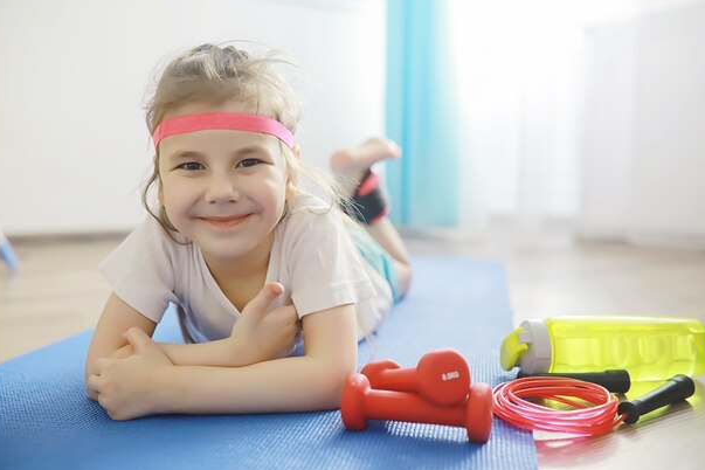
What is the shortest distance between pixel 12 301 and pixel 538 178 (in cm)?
168

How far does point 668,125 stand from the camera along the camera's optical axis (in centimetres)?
233

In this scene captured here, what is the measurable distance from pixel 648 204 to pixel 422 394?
1814 mm

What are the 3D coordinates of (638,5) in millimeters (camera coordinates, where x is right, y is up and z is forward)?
(881, 707, 2296)

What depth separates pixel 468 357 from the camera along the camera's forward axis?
111 centimetres

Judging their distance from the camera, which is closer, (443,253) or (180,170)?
(180,170)

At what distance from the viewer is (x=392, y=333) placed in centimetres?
128

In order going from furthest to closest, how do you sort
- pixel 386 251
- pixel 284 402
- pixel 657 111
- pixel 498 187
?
1. pixel 498 187
2. pixel 657 111
3. pixel 386 251
4. pixel 284 402

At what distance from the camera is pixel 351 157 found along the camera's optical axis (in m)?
1.53

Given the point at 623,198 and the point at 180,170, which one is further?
the point at 623,198

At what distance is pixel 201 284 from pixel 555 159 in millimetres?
1933

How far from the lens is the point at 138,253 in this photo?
99 centimetres

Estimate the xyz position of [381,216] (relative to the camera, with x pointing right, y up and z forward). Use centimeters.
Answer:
(6, 4, 160)

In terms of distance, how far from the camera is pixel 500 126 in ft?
8.85

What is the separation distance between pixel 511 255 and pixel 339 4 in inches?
47.8

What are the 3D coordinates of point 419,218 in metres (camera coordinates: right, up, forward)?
(0.25, 0.06, 2.77)

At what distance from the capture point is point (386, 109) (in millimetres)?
2786

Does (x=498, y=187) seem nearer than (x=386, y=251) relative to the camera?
No

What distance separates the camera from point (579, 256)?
2.23 metres

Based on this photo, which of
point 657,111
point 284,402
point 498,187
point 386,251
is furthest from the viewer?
point 498,187

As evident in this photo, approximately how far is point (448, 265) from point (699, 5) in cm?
110

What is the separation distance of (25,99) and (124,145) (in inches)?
13.5

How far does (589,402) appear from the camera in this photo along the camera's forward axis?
0.91 metres
